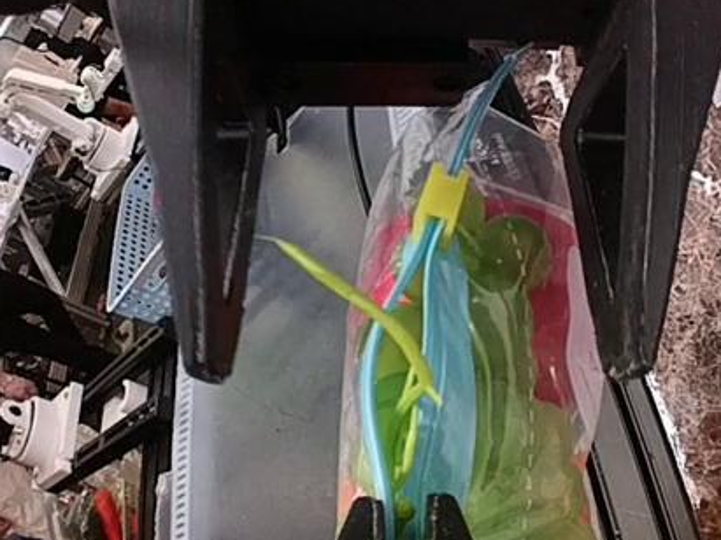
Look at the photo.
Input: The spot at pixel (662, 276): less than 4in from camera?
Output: Yes.
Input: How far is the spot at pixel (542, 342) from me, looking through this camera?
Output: 11.9cm.
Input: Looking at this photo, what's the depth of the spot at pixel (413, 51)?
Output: 13.1cm.
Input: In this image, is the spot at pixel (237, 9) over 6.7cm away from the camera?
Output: Yes.
